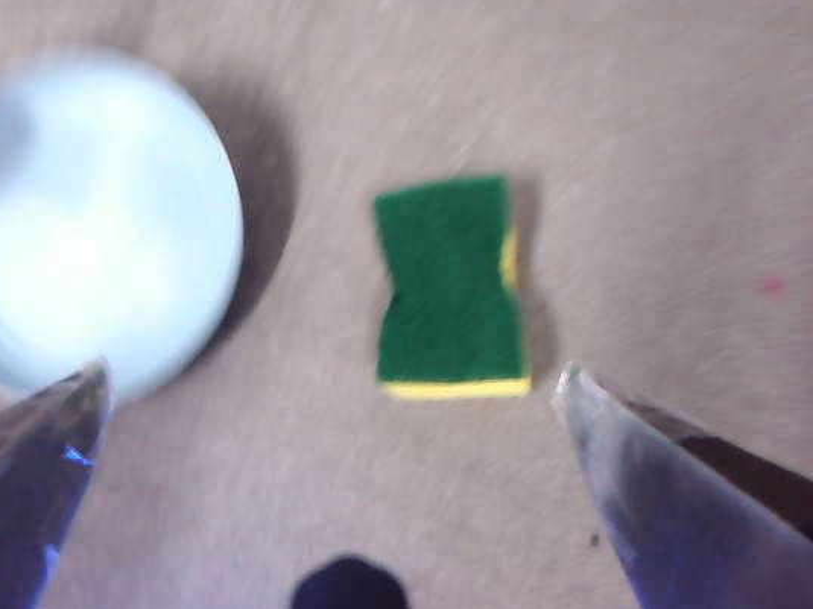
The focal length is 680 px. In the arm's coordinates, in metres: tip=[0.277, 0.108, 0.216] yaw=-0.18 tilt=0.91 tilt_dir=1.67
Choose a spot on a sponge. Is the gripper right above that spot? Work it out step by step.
Sponge: pixel (453, 286)
Spot straight below the gripper: (487, 513)
Offset right in the image ~ -0.002 m
Offset up in the image ~ 0.093 m
Image right, in the arm's axes = (cos(yaw), sin(yaw)) = (cos(-0.18), sin(-0.18)) = (0.984, -0.179)
Image up, in the arm's axes = (-sin(yaw), cos(yaw)) = (0.179, 0.984)
Move = offset right * image right + offset up * image up = -0.002 * (0.984, -0.179) + 0.093 * (0.179, 0.984) = (0.015, 0.092) m
New position = tip + move = (0.277, 0.108) + (0.015, 0.092) = (0.292, 0.200) m
Distance to move = sqrt(0.015**2 + 0.092**2) = 0.093 m
Lined up (within 0.02 m)? 0.093 >= 0.02, so no
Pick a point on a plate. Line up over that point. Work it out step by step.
Plate: pixel (82, 231)
Spot straight below the gripper: (487, 513)
Offset right in the image ~ -0.235 m
Offset up in the image ~ 0.172 m
Image right, in the arm's axes = (cos(yaw), sin(yaw)) = (cos(-0.18), sin(-0.18)) = (0.984, -0.179)
Image up, in the arm's axes = (-sin(yaw), cos(yaw)) = (0.179, 0.984)
Move = offset right * image right + offset up * image up = -0.235 * (0.984, -0.179) + 0.172 * (0.179, 0.984) = (-0.200, 0.211) m
New position = tip + move = (0.277, 0.108) + (-0.200, 0.211) = (0.077, 0.319) m
Distance to move = sqrt((-0.200)**2 + 0.211**2) = 0.291 m
Lined up before the move (within 0.02 m)? 0.291 >= 0.02, so no
